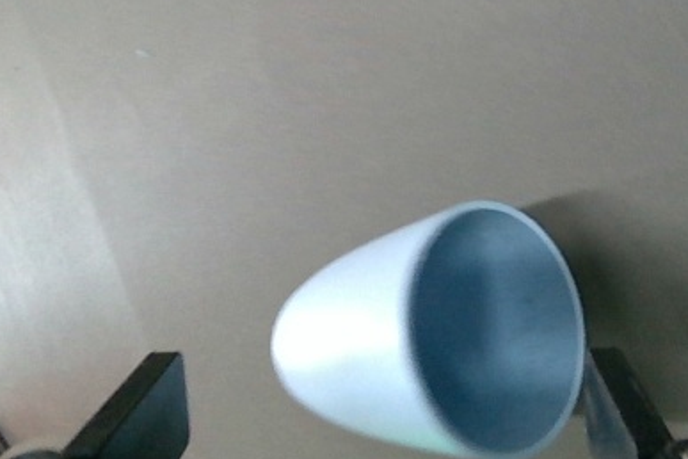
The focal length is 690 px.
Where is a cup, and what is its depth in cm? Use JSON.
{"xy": [436, 340], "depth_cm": 24.5}
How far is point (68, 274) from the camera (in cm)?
54.2
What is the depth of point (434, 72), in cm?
26.0
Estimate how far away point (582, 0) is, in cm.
21.6
